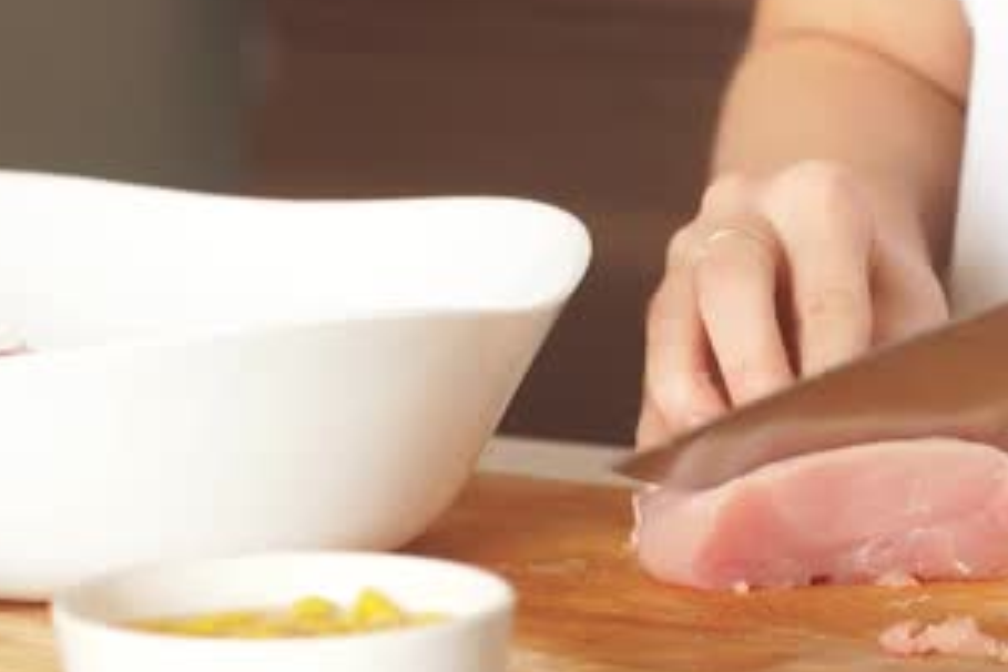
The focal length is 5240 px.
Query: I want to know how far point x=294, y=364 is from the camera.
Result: 1.34 metres
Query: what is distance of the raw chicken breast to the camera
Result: 1.42 metres
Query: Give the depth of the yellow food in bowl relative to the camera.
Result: 1.11 metres
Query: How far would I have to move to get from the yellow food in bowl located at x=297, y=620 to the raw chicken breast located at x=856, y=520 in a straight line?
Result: 0.34 metres
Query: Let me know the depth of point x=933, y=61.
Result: 1.80 metres
